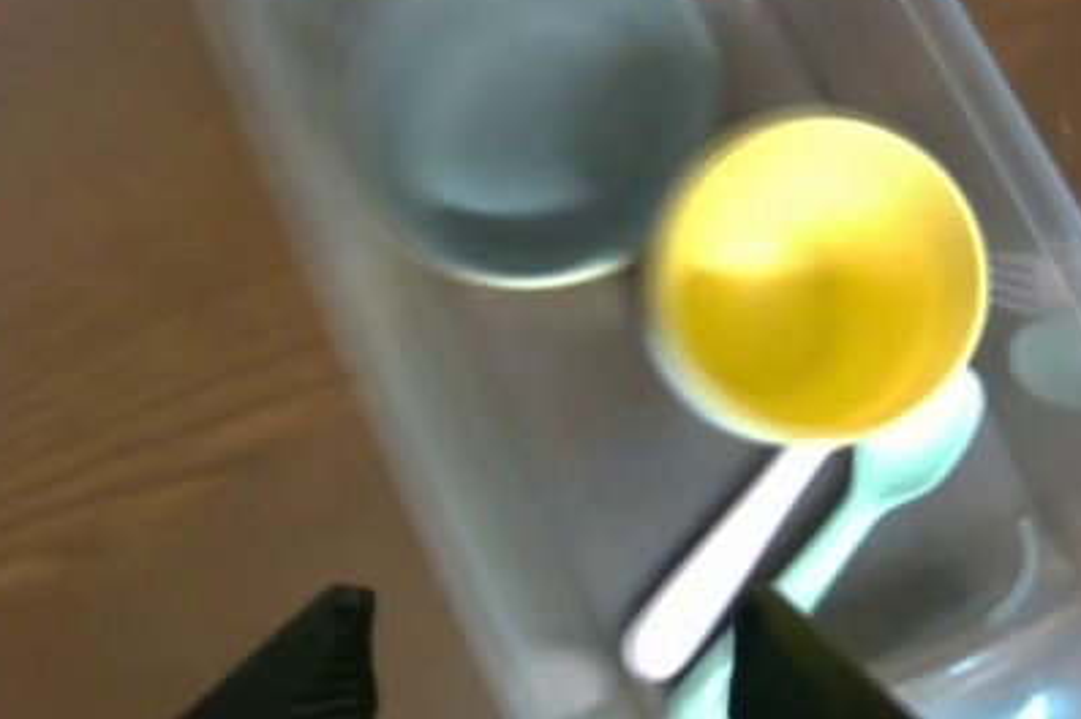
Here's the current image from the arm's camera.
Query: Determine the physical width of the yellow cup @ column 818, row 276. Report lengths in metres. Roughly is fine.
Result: 0.08 m.
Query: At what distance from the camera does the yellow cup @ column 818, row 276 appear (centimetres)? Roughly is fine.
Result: 26 cm.
